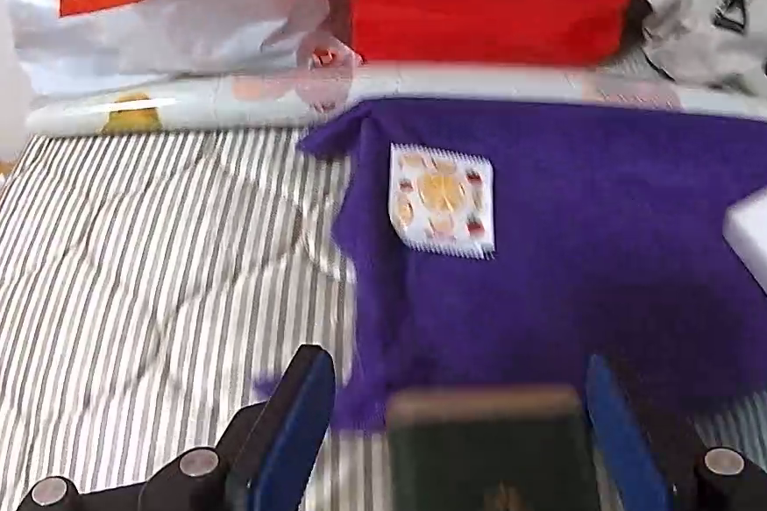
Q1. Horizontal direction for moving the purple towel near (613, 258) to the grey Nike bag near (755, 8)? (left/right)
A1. right

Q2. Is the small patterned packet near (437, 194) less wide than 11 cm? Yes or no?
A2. Yes.

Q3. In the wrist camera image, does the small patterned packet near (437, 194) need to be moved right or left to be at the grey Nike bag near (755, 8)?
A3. right

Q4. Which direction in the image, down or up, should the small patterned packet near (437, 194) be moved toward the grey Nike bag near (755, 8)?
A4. up

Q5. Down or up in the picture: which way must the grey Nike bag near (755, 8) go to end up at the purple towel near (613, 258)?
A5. down

